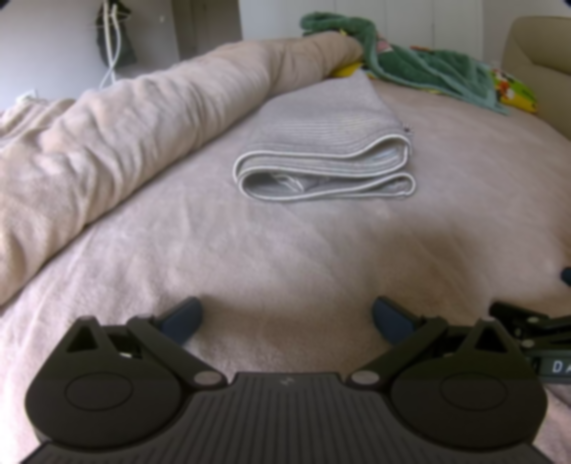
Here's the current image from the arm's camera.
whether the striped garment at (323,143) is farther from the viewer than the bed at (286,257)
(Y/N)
Y
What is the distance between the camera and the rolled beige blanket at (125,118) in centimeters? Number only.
23.0
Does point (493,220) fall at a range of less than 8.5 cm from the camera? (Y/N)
N
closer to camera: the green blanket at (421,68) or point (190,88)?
point (190,88)
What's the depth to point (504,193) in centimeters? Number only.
22.9
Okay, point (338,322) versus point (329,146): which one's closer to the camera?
point (338,322)
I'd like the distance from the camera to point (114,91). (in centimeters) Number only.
24.1
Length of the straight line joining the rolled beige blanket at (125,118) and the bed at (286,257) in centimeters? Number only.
23.1
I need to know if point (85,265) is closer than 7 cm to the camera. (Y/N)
N
